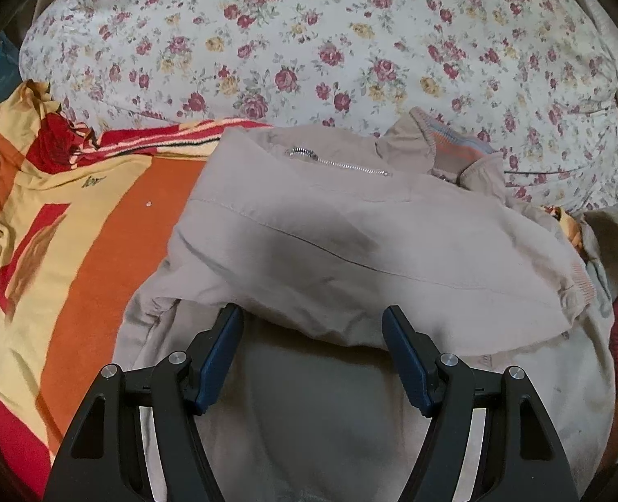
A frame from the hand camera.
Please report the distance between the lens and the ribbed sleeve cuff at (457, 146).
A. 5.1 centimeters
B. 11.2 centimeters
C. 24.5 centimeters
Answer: C
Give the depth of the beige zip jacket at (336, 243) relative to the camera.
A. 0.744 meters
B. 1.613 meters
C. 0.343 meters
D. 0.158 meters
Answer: D
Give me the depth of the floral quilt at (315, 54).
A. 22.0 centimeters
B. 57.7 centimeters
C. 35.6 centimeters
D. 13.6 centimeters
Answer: A
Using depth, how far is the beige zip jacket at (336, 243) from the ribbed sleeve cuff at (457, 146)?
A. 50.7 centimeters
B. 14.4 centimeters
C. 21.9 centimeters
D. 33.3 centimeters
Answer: C
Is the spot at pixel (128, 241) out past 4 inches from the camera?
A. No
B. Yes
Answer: B
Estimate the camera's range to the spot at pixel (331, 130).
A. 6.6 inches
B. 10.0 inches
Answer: B
